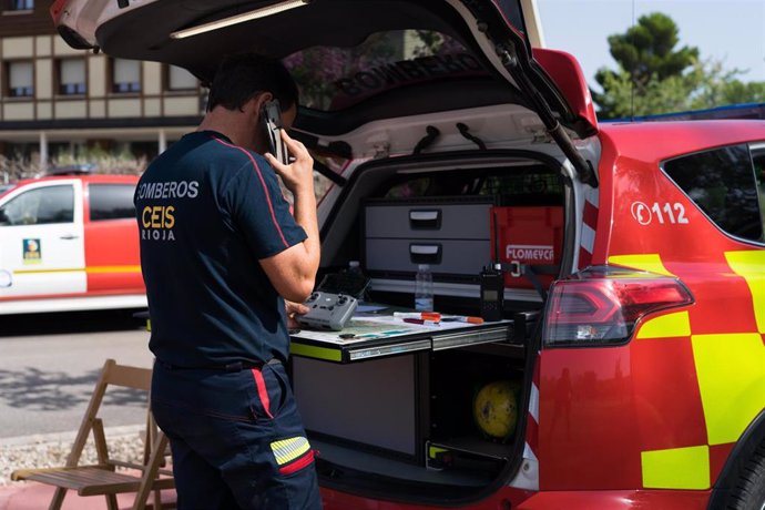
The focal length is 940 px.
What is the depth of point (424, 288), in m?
4.051
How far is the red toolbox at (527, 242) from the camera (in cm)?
364.3
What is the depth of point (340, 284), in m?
4.215
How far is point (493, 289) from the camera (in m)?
3.508
